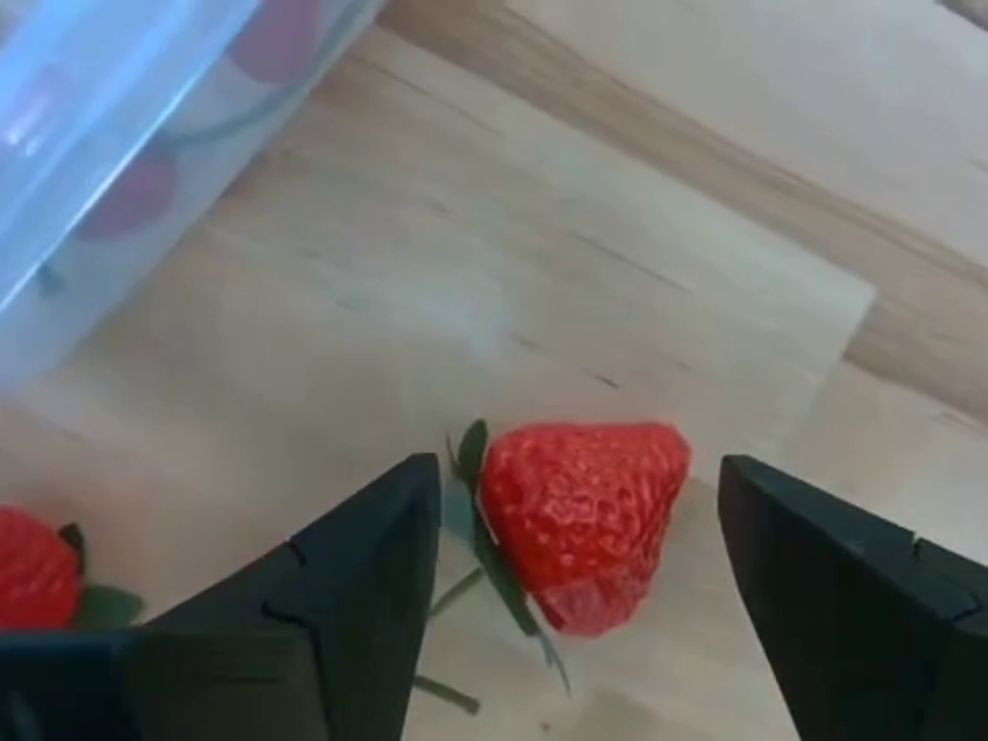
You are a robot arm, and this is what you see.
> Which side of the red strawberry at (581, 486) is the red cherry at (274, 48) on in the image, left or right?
left
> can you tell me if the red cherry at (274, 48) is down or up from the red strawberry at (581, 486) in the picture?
up
